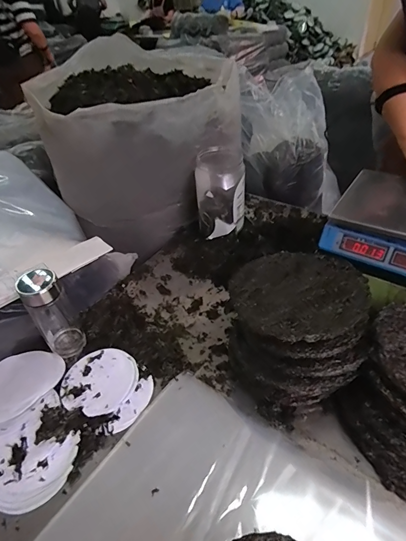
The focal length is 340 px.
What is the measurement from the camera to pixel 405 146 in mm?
727

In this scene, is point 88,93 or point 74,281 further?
point 88,93

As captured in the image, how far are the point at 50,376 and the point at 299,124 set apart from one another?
98.8cm

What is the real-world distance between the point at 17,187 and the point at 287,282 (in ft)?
3.052

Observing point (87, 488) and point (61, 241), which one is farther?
point (61, 241)

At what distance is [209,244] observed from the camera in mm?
890

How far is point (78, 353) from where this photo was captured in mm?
652

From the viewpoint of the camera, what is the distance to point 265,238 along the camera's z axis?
802 mm

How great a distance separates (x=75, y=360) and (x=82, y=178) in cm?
60.8

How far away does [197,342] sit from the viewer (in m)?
0.655

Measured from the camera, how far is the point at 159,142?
817mm

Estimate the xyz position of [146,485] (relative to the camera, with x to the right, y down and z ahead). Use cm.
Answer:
(-7.7, 29.5, 46.5)

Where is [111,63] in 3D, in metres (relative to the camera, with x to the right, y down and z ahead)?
(-0.311, -0.705, 1.157)

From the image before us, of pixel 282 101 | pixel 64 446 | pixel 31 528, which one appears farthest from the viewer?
pixel 282 101

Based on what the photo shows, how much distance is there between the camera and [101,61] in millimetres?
1122

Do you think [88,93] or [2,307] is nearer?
[2,307]

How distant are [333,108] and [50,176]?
164.3 centimetres

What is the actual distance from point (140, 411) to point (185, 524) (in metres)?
0.182

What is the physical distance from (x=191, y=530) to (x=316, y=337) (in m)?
0.281

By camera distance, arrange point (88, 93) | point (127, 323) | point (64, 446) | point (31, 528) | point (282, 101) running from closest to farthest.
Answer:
point (31, 528)
point (64, 446)
point (127, 323)
point (88, 93)
point (282, 101)

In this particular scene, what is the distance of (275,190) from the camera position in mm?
1075

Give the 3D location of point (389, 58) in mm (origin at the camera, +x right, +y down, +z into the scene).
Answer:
(429, -487, 780)

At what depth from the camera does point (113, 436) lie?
0.526 m
